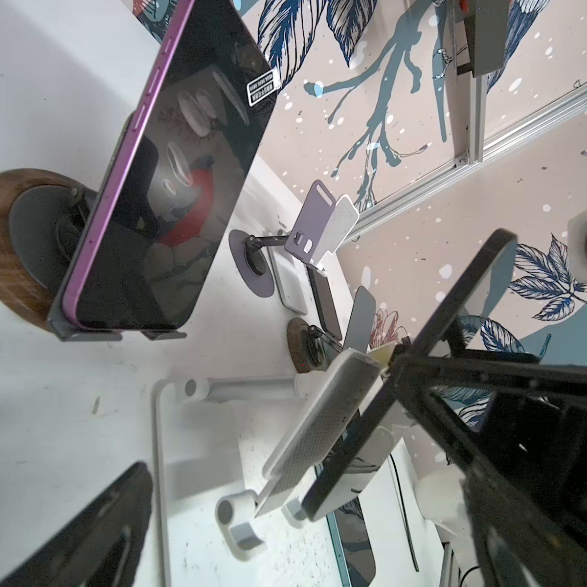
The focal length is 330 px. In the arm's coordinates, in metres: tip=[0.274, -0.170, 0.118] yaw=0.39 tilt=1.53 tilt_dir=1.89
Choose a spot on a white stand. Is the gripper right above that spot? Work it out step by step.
White stand: at (321, 423)
Going straight down, the gripper lands at: (60, 566)
Offset right in the image ≈ 0.042 m
Offset up in the image ≈ 0.049 m
Image right, in the arm's axes = (cos(yaw), sin(yaw)) = (cos(0.39), sin(0.39)) = (0.925, 0.380)
Image up, in the arm's axes = (-sin(yaw), cos(yaw)) = (-0.380, 0.925)
Move = offset right · image right + offset up · image up = 0.042 · (0.925, 0.380) + 0.049 · (-0.380, 0.925) = (0.020, 0.061) m
New position = tip + move = (0.274, -0.170) + (0.020, 0.061) = (0.294, -0.109) m
Length of the move = √(0.020² + 0.061²) = 0.064 m
Lined up (within 0.02 m)? 0.064 ≥ 0.02, so no
